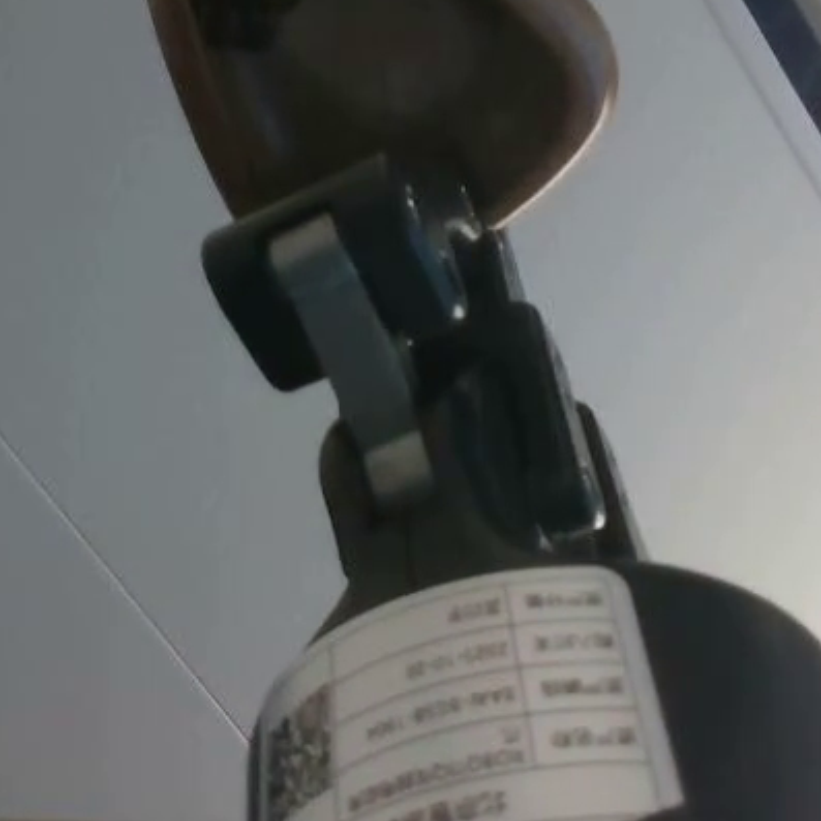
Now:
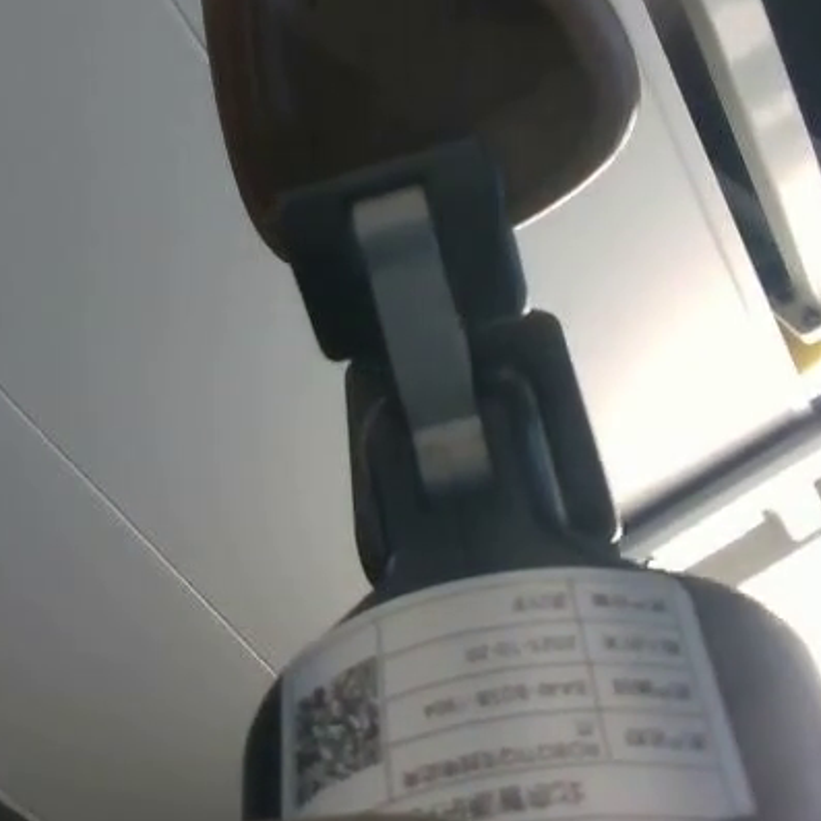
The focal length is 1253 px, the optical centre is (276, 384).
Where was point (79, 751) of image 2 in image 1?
out of view
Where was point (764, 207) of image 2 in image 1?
out of view
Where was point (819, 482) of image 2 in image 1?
out of view
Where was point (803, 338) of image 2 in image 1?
out of view
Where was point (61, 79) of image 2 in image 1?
[313, 419]
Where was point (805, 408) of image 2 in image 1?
out of view
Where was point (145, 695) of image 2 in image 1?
out of view
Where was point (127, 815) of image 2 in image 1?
out of view
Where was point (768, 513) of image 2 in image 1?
out of view
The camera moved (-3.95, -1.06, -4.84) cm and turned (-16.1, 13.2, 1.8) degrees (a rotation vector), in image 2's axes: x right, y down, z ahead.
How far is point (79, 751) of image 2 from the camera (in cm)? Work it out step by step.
Same point in image 1: out of view, so can't triangulate
Depth by eye ≈ 177.8 cm
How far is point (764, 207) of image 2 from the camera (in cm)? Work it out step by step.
Same point in image 1: out of view, so can't triangulate
Depth by eye ≈ 207.5 cm
